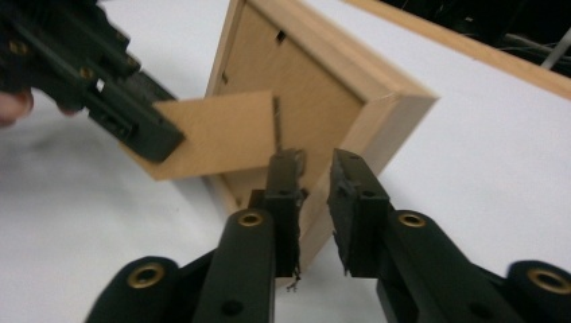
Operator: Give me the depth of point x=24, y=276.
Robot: Roughly 0.160m.
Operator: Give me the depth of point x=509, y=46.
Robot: Roughly 1.595m.
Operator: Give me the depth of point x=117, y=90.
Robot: Roughly 0.129m.
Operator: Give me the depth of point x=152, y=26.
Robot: Roughly 0.361m.
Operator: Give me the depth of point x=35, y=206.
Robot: Roughly 0.189m.
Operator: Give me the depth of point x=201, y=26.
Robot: Roughly 0.367m.
